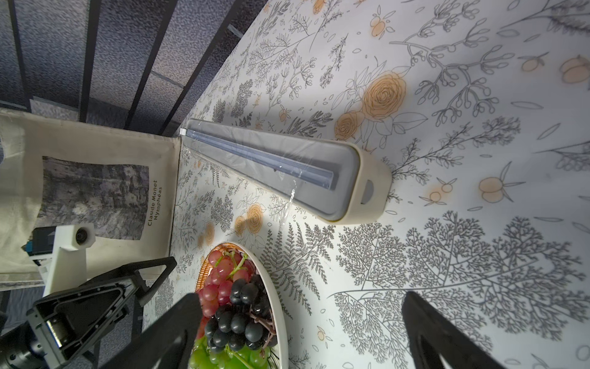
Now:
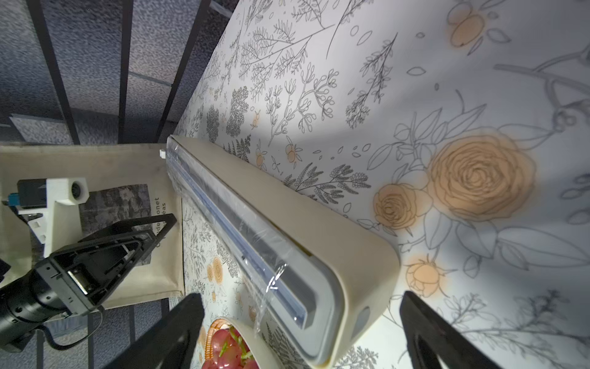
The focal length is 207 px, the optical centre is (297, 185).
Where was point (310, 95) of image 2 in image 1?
[298, 75]
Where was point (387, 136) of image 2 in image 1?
[342, 87]
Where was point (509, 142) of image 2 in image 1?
[396, 75]
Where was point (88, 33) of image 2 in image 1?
[129, 36]
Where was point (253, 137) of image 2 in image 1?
[254, 113]
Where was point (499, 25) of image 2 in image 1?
[390, 25]
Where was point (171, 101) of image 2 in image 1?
[180, 102]
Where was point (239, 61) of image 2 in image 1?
[247, 63]
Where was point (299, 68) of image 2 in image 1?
[292, 60]
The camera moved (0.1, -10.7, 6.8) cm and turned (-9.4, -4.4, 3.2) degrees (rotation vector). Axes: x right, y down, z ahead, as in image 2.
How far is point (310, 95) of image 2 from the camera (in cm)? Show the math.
In image 1: (298, 75)
Lens distortion: small, but non-square pixels can throw off triangulation
Depth: about 18.2 cm
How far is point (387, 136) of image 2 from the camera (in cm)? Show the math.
In image 1: (342, 87)
Lens distortion: small, but non-square pixels can throw off triangulation
Depth: about 13.2 cm
